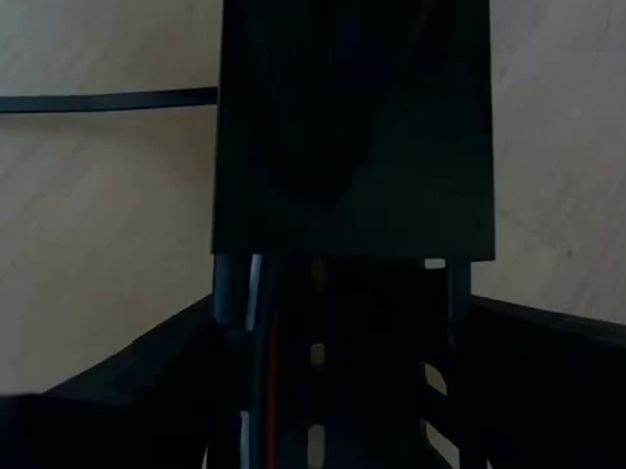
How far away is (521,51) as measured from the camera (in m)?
0.128

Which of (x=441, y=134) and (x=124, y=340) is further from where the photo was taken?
(x=124, y=340)

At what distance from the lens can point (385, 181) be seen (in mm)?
76

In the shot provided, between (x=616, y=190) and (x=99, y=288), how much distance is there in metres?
0.147

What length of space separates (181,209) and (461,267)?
72mm

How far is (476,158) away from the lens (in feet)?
0.261

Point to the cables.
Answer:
(268, 352)

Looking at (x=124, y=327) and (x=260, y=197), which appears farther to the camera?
(x=124, y=327)

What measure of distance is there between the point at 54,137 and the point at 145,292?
0.050 metres

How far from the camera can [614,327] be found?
0.214 feet

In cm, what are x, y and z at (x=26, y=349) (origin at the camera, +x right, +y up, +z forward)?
(-7.5, -3.0, 10.5)

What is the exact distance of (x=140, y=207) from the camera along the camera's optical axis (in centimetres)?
11.2

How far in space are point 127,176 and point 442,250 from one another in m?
0.084

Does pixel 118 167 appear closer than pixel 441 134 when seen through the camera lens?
No

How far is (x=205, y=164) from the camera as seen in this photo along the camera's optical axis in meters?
0.115

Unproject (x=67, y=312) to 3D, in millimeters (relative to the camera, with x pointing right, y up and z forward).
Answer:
(-65, -20, 107)

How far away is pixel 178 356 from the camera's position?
0.200 feet

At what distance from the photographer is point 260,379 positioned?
0.082 m
